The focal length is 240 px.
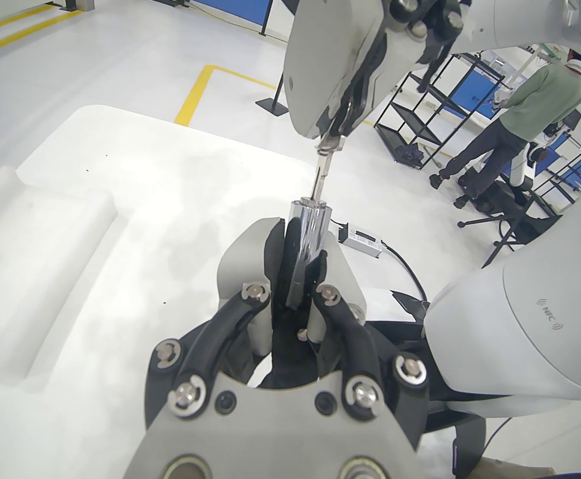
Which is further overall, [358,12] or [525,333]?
[525,333]

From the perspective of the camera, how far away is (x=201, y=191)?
18.38 inches

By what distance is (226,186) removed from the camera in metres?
0.50

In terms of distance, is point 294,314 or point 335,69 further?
point 294,314

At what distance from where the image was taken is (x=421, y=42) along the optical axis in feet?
0.29

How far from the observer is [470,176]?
2.72 meters

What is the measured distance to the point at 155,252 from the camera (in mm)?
359

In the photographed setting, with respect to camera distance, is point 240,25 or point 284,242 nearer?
point 284,242

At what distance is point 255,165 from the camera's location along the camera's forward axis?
1.906 feet

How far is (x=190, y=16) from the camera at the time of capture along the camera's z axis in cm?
332.8

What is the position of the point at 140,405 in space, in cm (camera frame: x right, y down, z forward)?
(-16.8, 18.7, 24.6)

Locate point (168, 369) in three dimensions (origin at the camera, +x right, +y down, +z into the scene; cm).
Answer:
(-3.5, 3.8, 6.5)

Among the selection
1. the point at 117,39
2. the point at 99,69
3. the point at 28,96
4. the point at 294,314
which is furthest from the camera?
the point at 117,39

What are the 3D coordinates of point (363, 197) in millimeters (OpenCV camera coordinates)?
(595, -344, 1949)

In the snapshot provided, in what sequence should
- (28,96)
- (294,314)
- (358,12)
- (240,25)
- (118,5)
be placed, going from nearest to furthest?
1. (358,12)
2. (294,314)
3. (28,96)
4. (118,5)
5. (240,25)

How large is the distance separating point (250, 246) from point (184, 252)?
324 mm

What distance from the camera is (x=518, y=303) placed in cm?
31.0

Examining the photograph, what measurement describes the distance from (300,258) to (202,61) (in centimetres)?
317.0

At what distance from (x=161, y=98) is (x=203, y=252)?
6.342 feet

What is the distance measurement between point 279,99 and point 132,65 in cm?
140.9

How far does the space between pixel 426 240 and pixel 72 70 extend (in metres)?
3.04

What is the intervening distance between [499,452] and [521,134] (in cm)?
243.8

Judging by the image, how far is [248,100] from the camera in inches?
87.09
